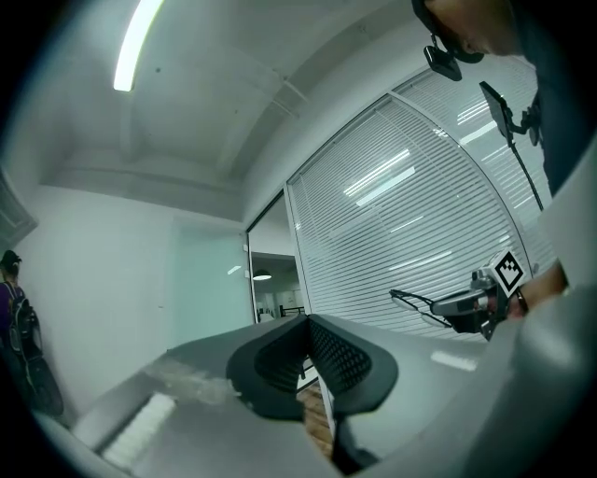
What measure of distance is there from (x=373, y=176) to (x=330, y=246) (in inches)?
17.71

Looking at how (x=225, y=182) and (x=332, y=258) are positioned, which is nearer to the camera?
(x=332, y=258)

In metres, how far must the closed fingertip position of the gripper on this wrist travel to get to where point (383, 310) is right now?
0.610

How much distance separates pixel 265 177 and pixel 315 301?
1.372 metres

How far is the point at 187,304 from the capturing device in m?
1.015

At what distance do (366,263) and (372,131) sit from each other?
77.8 cm

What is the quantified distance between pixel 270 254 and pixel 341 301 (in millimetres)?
1553

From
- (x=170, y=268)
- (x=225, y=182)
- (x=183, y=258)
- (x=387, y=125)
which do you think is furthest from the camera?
(x=225, y=182)

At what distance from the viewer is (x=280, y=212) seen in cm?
247.4

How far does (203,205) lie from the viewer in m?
1.576

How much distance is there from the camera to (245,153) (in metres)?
1.818

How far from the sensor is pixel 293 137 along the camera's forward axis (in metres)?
1.204

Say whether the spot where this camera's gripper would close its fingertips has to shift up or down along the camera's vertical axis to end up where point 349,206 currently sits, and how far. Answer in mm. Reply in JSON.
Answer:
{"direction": "up", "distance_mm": 236}

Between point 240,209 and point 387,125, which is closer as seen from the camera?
point 387,125

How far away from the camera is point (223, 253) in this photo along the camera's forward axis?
145.6 cm

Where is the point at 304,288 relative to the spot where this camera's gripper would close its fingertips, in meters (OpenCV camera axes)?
(0.019, 0.261, 0.759)

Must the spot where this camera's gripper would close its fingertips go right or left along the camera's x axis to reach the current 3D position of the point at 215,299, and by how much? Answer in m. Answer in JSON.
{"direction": "left", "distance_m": 0.849}

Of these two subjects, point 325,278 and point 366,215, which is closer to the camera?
point 366,215

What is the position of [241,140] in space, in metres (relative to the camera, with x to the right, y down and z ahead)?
(-0.755, -1.269, 1.503)

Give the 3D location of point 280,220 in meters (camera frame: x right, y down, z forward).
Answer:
(-0.356, -0.337, 2.475)

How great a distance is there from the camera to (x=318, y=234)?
2.872 feet

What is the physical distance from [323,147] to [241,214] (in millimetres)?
1456

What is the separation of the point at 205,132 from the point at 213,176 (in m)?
0.659

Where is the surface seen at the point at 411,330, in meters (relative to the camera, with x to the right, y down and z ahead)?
(0.454, 0.369, 0.425)

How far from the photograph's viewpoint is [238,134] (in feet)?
4.681

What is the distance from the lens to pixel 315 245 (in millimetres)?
878

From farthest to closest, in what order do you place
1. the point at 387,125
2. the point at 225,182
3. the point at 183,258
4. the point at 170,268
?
the point at 225,182
the point at 183,258
the point at 170,268
the point at 387,125
